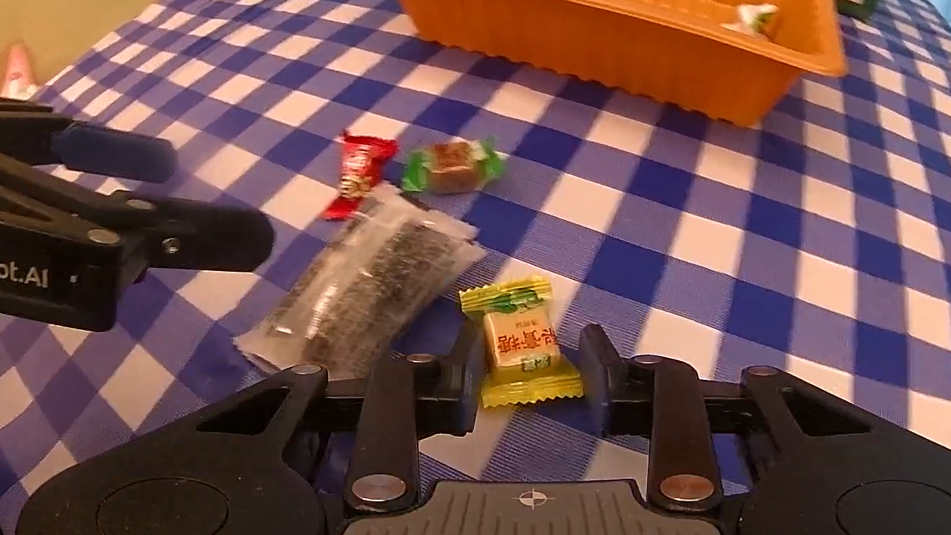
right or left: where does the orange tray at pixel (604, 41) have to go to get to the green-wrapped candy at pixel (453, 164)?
Left.
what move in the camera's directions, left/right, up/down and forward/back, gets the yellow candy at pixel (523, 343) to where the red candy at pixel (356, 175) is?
Left 0.069 m, up 0.052 m, forward 0.063 m.
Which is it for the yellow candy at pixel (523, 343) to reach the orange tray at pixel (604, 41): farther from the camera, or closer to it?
Farther.
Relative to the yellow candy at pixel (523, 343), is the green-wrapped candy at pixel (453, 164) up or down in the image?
Up.
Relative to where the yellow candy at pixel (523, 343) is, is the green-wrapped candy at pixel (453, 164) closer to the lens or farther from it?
Farther.
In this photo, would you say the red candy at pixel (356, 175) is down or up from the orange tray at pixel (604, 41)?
Down.
